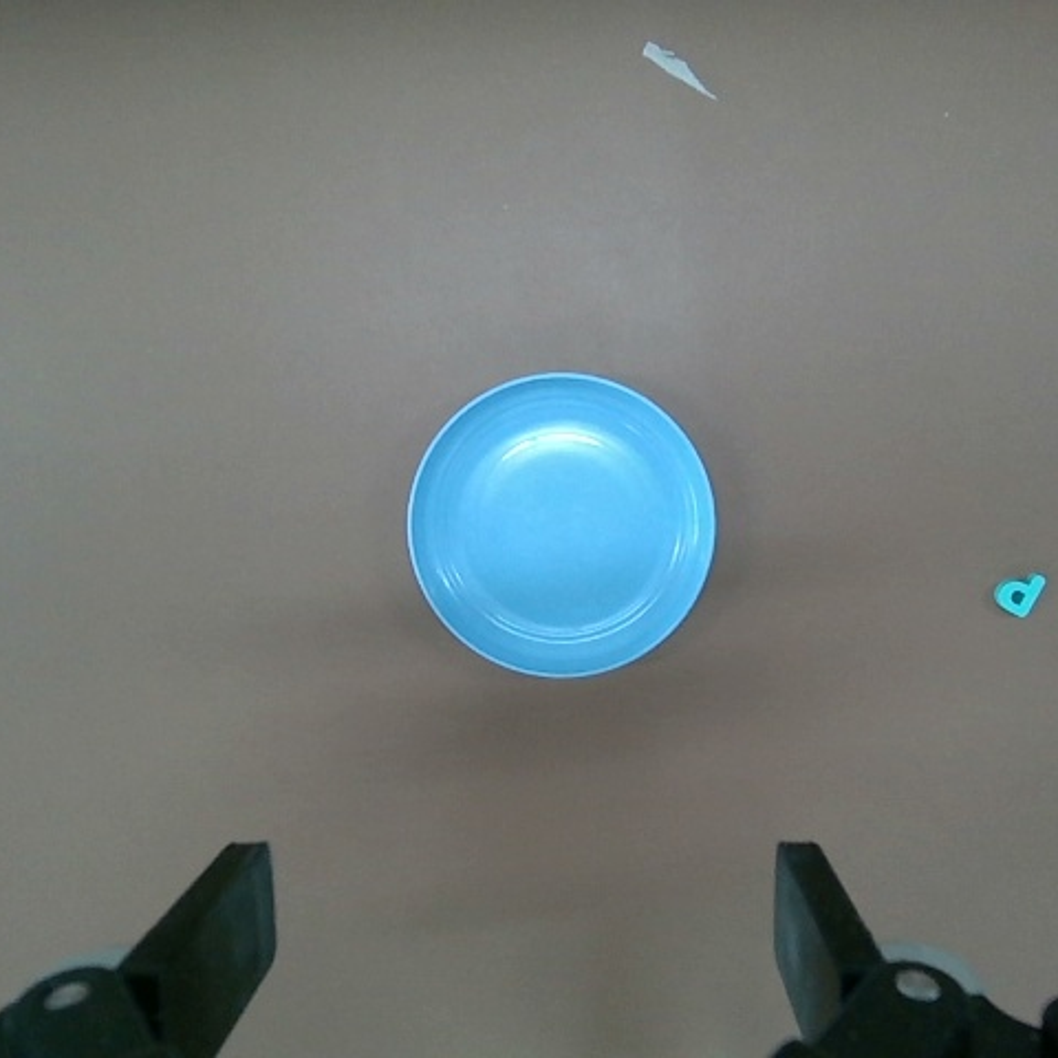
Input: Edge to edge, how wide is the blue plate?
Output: roughly 7.7 in
